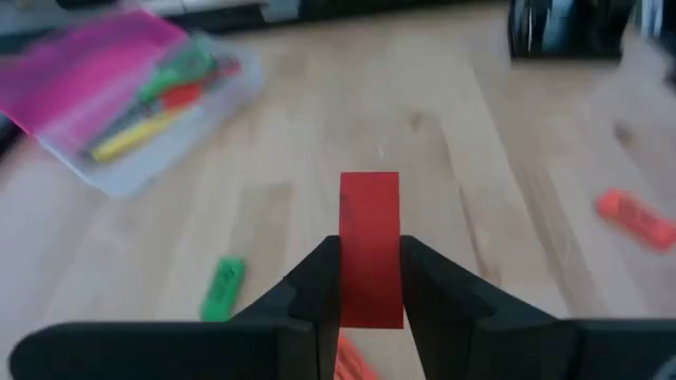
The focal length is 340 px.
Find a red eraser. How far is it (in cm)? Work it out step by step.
Position in the image: (372, 305)
Endpoints: (368, 172), (372, 328)
Size in pixels = √((372 - 368)² + (328 - 172)²) = 156 px
Real size ≈ 4.9 cm
Distance from the camera = focal length × real size / size in pixels = 340 × 4.9 / 156 = 10.7 cm
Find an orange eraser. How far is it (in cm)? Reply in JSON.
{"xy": [620, 207], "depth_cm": 24.3}
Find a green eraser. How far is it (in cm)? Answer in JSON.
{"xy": [226, 281], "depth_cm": 25.1}
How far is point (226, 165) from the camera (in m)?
0.333
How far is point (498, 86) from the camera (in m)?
0.350
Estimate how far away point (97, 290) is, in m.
0.267
